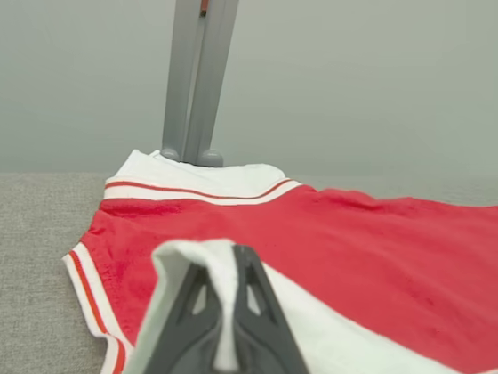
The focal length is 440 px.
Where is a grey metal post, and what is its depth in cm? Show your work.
Pixel: (204, 37)
Edge pixels: (172, 41), (228, 47)
Apparent size = sqrt((228 - 172)**2 + (47 - 41)**2) = 56 px
Real size ~ 7.6 cm
Depth = focal length * real size / apparent size = 440 * 7.6 / 56 = 59.7 cm
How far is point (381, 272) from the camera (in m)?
0.279
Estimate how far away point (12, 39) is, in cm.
51.2
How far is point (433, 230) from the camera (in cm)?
32.7
